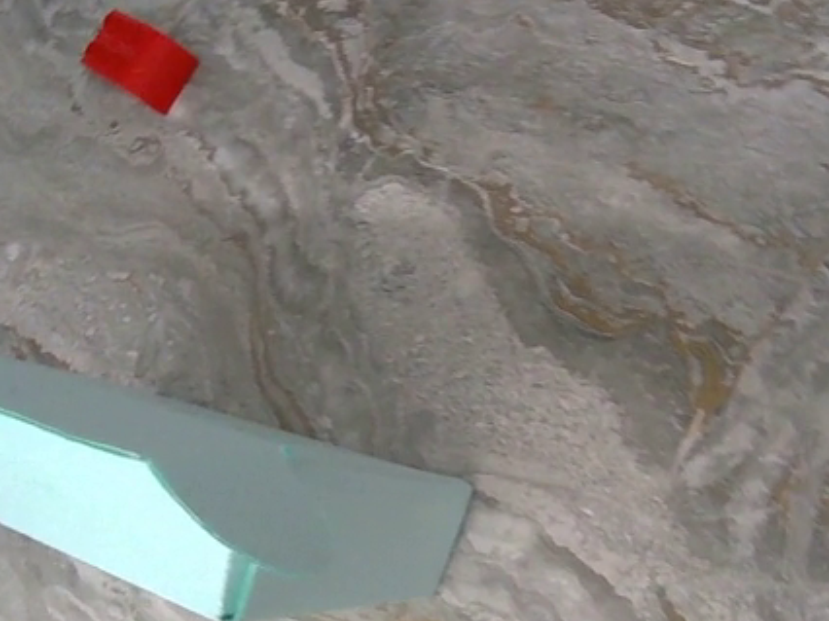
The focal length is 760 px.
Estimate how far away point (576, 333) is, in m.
0.261
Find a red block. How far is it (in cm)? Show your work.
Position in the image: (127, 53)
Endpoints: (124, 85), (157, 31)
Apparent size = sqrt((157 - 124)^2 + (85 - 31)^2) = 63 px
True size ≈ 3.0 cm
Distance = focal length * true size / apparent size = 760 * 3.0 / 63 = 36.2 cm
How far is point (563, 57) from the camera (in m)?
0.286
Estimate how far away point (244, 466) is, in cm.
16.0
